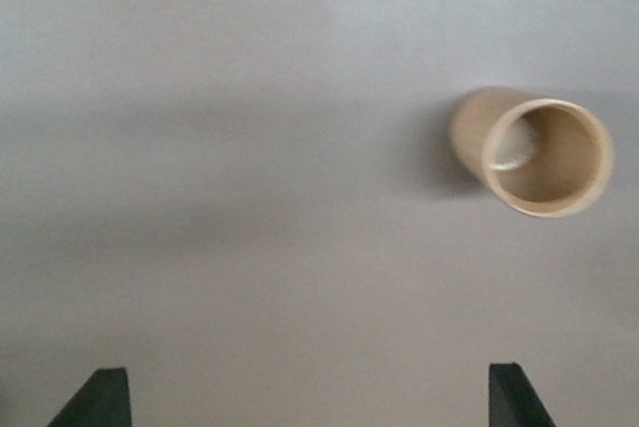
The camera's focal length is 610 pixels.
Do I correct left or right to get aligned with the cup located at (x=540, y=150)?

Confirmed: right.

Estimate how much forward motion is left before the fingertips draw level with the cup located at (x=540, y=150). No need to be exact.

Looks like 14 in.

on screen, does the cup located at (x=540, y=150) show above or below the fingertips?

In the photo, the cup located at (x=540, y=150) is above the fingertips.

